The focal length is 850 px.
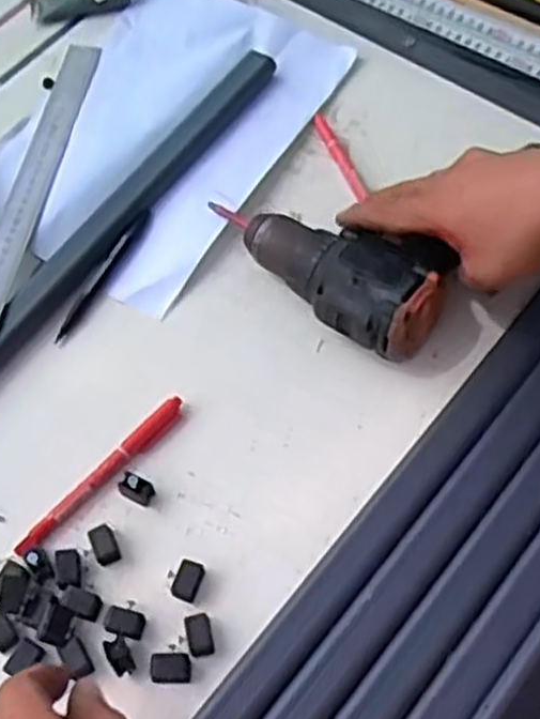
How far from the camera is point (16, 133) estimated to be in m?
0.673

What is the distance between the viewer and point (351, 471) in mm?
543

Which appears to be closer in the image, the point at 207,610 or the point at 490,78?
the point at 207,610

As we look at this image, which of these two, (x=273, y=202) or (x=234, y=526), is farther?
(x=273, y=202)

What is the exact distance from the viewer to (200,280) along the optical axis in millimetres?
616

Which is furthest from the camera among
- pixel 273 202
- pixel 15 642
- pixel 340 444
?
pixel 273 202

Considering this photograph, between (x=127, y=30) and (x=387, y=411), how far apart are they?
409mm

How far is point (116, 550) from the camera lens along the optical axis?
508mm

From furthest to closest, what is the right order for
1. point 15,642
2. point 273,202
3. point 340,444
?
point 273,202, point 340,444, point 15,642

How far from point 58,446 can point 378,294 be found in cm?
22.9

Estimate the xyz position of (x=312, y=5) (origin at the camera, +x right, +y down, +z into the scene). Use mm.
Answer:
(35, -296, 725)

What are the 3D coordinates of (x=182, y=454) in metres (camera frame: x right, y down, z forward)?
(-0.057, 0.061, 0.544)

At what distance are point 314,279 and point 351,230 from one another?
50 mm

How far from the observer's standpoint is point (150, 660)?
0.478 metres

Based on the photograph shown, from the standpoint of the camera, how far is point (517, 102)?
2.231 ft

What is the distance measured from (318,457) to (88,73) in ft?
1.299

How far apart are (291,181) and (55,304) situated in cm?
20.7

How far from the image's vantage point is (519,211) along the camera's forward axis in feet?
1.560

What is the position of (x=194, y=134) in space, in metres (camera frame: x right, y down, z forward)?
(-0.060, -0.177, 0.672)

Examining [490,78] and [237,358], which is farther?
[490,78]

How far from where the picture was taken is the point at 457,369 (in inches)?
22.84

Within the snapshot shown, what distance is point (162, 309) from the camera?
1.985 feet

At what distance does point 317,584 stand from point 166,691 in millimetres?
107
